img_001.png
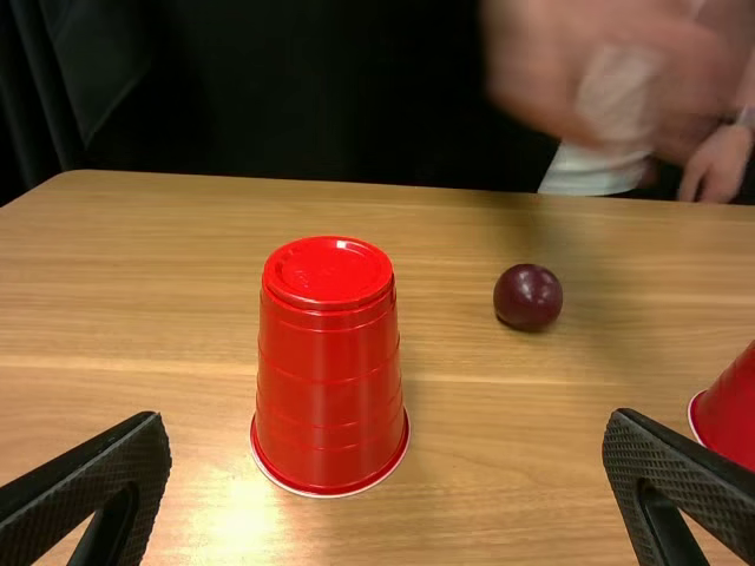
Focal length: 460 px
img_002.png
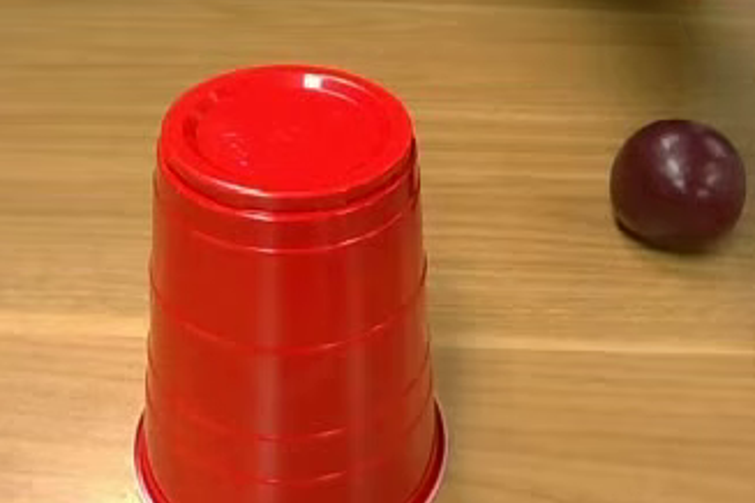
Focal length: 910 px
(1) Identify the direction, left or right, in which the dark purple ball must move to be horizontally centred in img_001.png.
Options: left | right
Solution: left
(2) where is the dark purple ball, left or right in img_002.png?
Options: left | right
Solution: right
